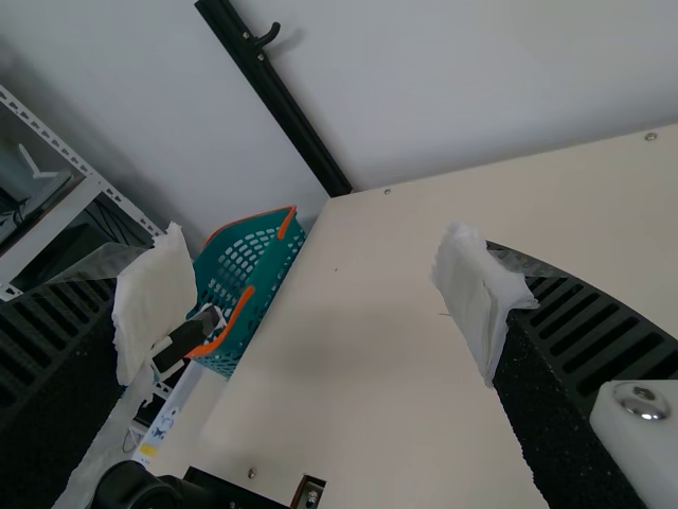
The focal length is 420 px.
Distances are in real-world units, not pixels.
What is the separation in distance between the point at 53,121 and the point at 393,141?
1100 millimetres

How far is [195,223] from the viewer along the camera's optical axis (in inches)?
55.72

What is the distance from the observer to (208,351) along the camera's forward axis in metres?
0.753

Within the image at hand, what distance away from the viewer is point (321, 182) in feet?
3.157

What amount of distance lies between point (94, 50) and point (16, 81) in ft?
1.360

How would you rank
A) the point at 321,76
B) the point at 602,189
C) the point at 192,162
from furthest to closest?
the point at 192,162 > the point at 321,76 > the point at 602,189

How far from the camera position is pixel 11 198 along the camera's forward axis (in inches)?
46.45

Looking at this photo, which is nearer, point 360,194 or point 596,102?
point 596,102

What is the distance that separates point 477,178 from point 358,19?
336 millimetres

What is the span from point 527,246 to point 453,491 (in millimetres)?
329

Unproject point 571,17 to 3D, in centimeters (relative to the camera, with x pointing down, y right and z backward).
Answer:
(-33.0, 32.4, -57.4)

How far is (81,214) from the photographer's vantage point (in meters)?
1.297

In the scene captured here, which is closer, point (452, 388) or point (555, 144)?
point (452, 388)

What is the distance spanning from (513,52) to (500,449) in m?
0.563

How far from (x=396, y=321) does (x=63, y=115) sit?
3.987 feet

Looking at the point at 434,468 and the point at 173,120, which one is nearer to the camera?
the point at 434,468

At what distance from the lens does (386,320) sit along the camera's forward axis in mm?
626

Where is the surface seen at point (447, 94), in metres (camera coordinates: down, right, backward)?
(-0.279, 0.189, -0.728)

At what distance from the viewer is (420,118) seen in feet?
2.577

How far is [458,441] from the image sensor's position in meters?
0.451

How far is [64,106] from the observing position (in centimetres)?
119.5

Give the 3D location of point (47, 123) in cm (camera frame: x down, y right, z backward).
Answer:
(-41.2, -92.5, -130.0)

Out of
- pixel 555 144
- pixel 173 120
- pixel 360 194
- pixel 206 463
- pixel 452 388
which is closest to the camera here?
pixel 452 388
